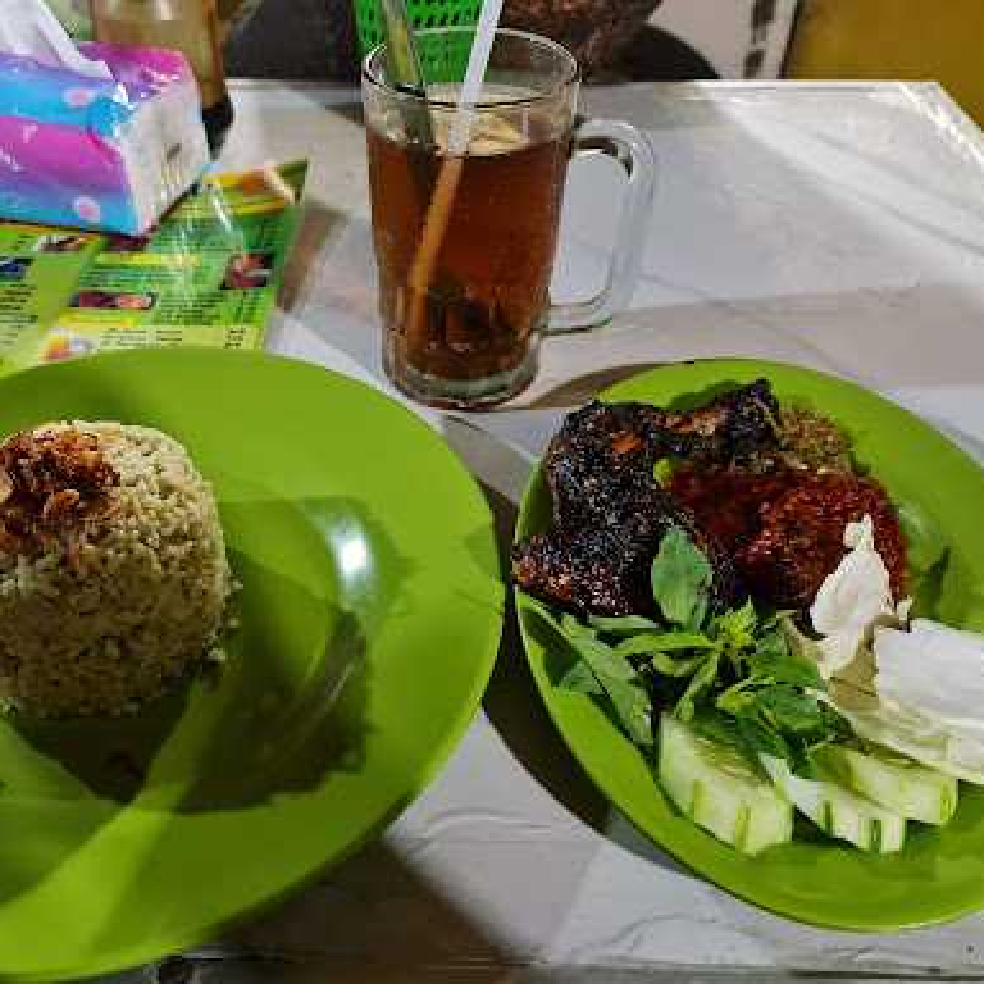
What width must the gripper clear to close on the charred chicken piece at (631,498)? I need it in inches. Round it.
~3 inches
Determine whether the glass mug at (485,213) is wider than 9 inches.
nope
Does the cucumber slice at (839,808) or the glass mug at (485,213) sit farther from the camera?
the glass mug
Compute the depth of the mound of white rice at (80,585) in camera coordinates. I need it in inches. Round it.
~16 inches
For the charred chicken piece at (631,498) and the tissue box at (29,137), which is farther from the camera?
the tissue box
